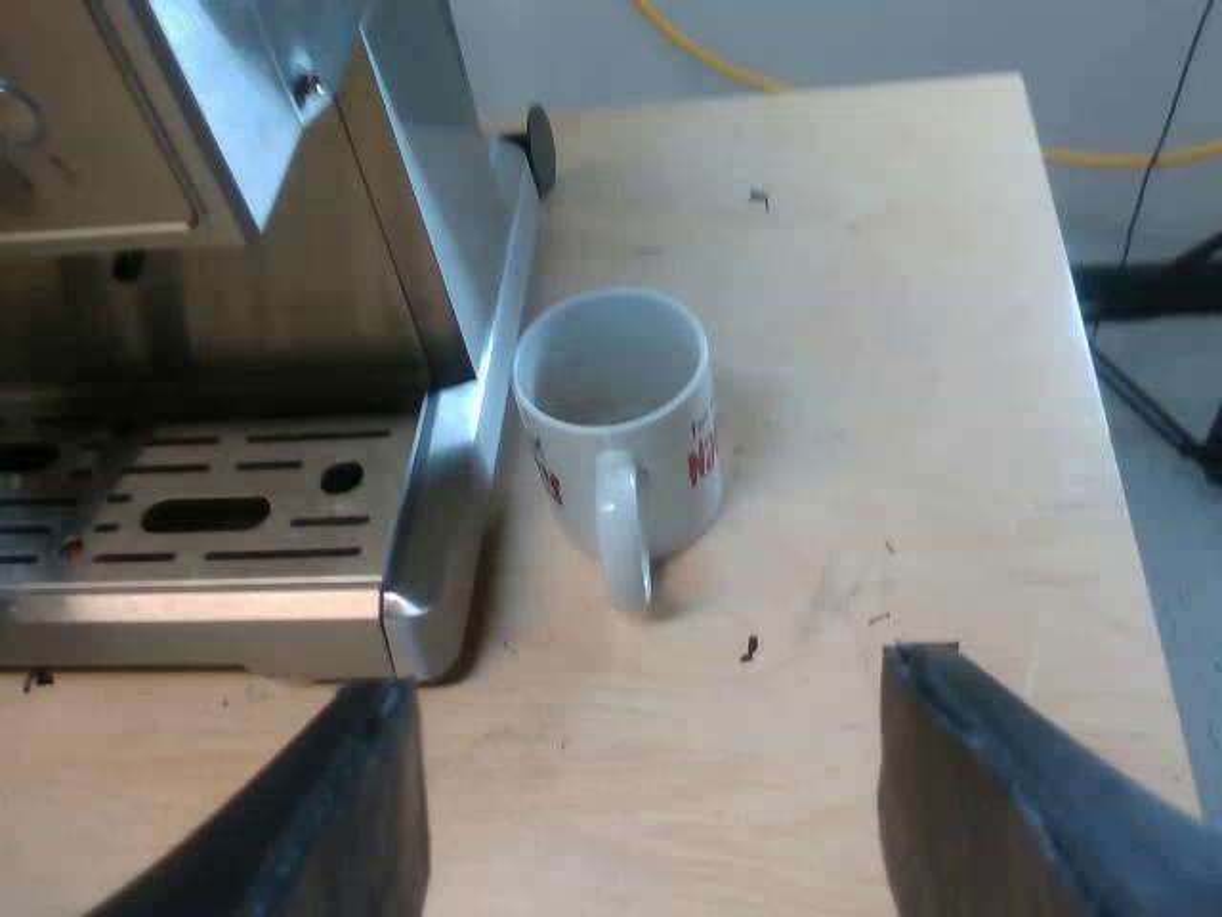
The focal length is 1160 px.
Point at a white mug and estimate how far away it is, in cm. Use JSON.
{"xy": [613, 367], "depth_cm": 52.4}
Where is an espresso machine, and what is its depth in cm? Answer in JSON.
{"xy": [163, 172], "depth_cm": 31.7}
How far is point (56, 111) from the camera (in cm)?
30.5
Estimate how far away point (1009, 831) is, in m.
0.09
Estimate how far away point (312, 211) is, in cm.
46.5
